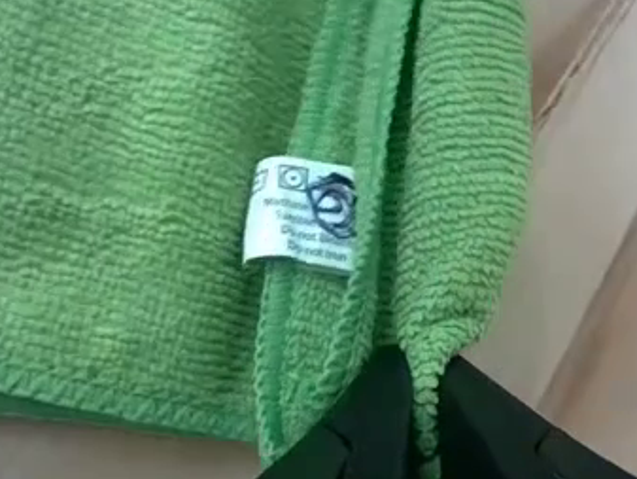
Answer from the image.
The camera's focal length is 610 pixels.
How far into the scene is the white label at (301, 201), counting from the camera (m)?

0.109 metres.

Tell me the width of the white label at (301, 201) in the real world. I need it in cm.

Best guess: 1.9 centimetres.

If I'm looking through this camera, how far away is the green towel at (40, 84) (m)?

Roughly 0.104 metres from the viewpoint.

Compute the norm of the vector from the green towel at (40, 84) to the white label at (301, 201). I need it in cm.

My estimate is 4.9 centimetres.

